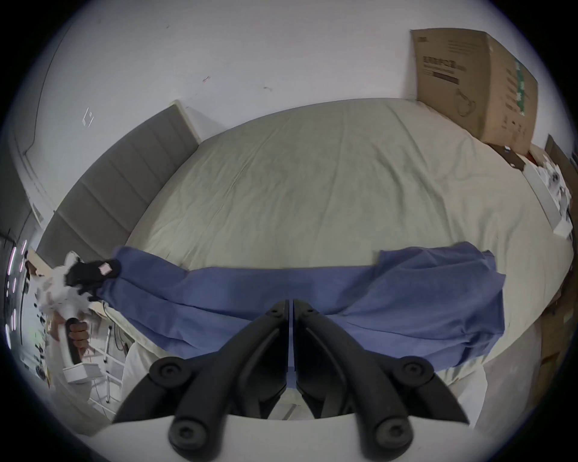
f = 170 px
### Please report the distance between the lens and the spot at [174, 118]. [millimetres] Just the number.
759

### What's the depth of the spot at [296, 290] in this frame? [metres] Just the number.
0.217

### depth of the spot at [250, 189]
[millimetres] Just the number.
398

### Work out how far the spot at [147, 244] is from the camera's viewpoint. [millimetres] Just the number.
413

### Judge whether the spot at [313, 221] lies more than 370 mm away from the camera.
no

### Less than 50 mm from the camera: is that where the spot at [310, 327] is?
no

